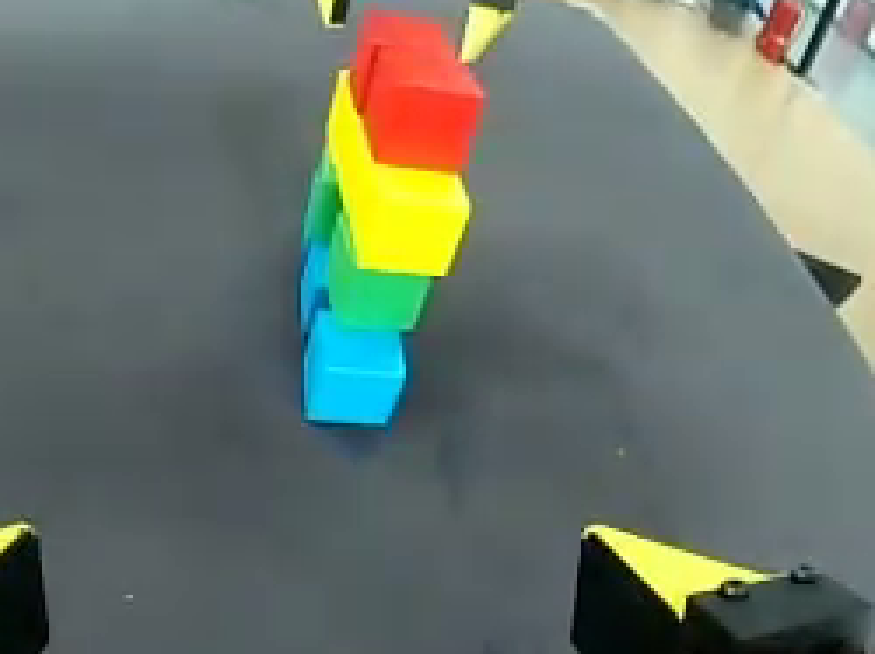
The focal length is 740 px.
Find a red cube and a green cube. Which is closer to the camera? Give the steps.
Red cube: pixel (428, 103), depth: about 22.7 cm
Green cube: pixel (365, 302), depth: about 25.4 cm
Depths: 22.7 < 25.4
Answer: red cube
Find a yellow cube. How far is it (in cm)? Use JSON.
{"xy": [404, 215], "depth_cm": 23.1}
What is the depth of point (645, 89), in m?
0.615
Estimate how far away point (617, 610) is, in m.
0.086
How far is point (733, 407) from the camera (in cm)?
31.6
